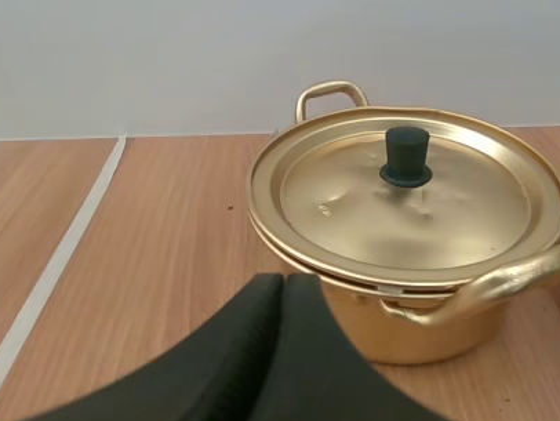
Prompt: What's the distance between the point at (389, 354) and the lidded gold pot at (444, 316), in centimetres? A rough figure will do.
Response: about 5 cm

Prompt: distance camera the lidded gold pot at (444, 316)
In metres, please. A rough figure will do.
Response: about 0.22 m

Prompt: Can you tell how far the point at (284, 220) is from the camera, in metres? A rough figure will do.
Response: about 0.27 m

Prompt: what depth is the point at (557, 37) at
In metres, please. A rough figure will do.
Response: about 0.44 m

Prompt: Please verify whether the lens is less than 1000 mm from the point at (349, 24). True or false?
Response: true

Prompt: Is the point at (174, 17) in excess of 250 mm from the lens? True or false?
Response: true

